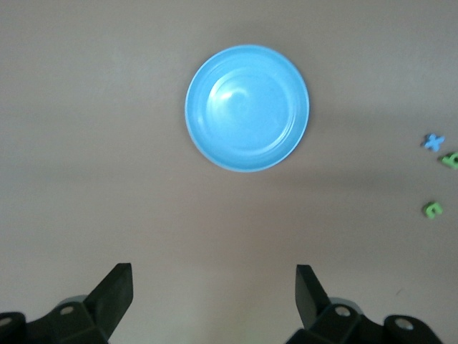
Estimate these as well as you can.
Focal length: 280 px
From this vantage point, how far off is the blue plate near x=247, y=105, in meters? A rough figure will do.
0.46 meters

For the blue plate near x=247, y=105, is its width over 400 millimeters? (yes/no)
no

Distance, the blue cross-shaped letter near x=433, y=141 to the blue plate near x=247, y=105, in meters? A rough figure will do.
0.31 meters

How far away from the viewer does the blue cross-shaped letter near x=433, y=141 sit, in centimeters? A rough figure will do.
46 centimeters

